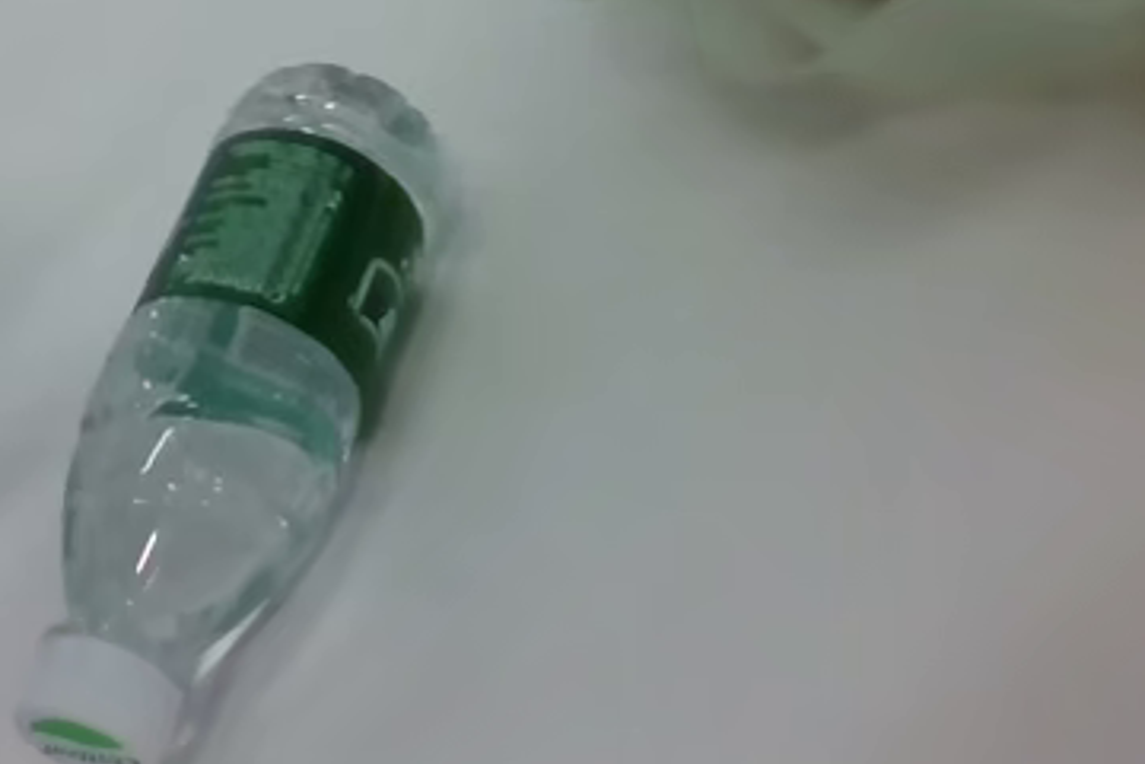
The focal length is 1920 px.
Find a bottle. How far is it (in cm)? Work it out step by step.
Position in the image: (240, 393)
Endpoints: (103, 373), (345, 470)
Span in pixels = √((345 - 103)² + (470 - 373)²) = 261 px
Physical span ≈ 5.9 cm
Distance from the camera = focal length × physical span / span in pixels = 1920 × 5.9 / 261 = 43.4 cm
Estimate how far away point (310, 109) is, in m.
0.469
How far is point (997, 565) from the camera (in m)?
0.343
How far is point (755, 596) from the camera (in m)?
0.366
